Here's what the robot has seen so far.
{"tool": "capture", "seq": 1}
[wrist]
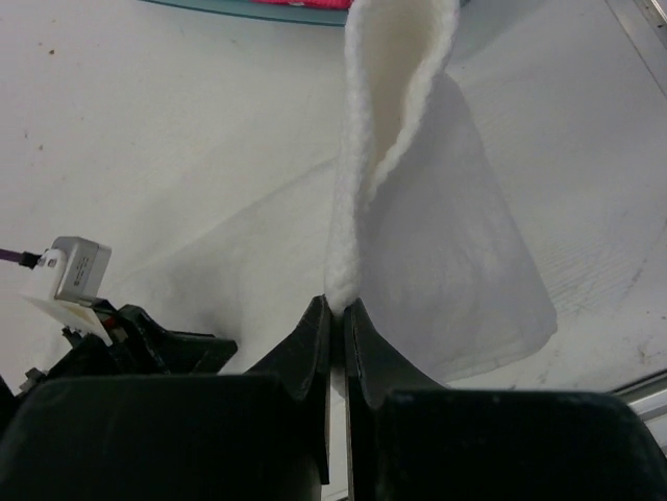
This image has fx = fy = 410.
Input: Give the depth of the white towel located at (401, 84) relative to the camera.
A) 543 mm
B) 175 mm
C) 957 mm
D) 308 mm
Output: B)
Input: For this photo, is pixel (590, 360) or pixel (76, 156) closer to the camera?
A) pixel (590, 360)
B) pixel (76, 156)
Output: A)
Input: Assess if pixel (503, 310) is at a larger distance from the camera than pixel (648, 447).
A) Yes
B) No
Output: A)
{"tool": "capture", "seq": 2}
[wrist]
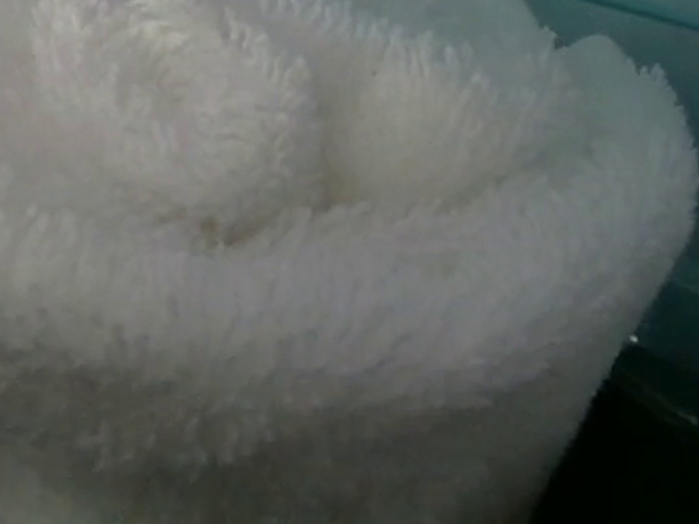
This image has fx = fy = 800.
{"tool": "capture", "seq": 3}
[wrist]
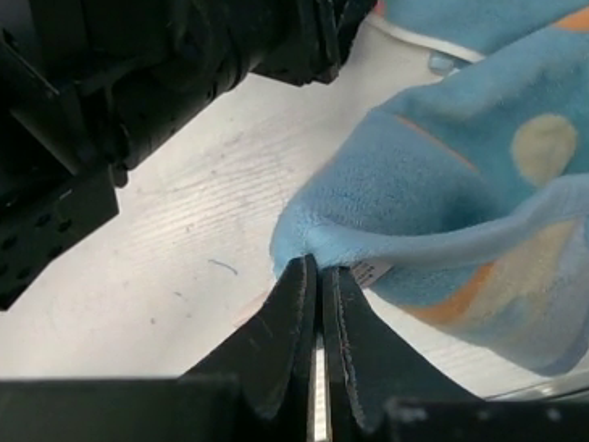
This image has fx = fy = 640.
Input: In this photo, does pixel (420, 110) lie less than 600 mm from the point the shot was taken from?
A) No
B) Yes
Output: B)
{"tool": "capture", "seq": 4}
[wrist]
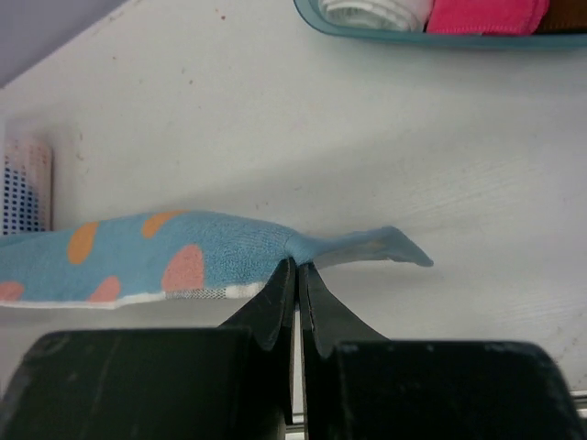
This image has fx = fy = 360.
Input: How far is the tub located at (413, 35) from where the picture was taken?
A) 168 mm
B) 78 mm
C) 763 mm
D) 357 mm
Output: D)
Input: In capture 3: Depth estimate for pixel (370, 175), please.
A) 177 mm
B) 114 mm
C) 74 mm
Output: A)
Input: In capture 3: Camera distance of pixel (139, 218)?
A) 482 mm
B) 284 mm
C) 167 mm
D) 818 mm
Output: A)
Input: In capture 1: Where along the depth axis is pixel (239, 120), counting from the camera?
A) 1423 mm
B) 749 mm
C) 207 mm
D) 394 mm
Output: D)
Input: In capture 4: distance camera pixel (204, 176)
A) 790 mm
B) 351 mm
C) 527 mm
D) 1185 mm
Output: C)
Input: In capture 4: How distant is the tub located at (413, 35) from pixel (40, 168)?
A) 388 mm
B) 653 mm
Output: B)
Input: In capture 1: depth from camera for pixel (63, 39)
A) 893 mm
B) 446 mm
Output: B)
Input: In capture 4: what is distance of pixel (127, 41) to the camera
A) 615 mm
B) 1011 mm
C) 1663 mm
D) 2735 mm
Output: A)
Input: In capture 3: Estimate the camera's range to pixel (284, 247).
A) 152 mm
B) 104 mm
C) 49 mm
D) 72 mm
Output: A)
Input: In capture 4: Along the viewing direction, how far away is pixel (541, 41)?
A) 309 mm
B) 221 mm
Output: A)
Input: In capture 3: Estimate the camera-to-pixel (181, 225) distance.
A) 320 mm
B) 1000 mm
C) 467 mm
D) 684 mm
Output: C)
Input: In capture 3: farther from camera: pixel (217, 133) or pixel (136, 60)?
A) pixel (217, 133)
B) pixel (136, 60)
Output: A)
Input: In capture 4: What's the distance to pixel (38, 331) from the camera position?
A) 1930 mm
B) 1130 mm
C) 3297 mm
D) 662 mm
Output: D)
